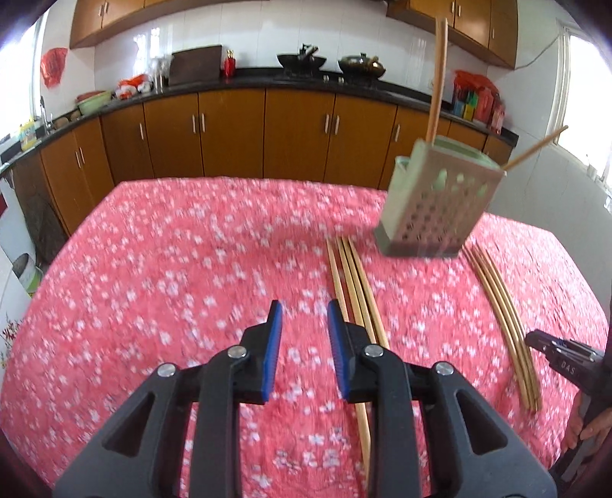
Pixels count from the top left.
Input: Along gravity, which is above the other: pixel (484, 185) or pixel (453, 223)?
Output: Pixel (484, 185)
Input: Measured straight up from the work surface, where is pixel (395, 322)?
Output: 0.000 meters
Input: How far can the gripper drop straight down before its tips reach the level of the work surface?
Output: 0.065 meters
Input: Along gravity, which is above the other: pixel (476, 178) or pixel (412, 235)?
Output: Pixel (476, 178)
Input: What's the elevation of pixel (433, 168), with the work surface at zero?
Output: 0.119 meters
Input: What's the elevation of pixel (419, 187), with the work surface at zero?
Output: 0.095 meters
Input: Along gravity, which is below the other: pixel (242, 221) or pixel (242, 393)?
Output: Pixel (242, 221)
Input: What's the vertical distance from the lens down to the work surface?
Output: 0.179 meters
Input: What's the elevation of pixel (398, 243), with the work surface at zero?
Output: 0.020 meters
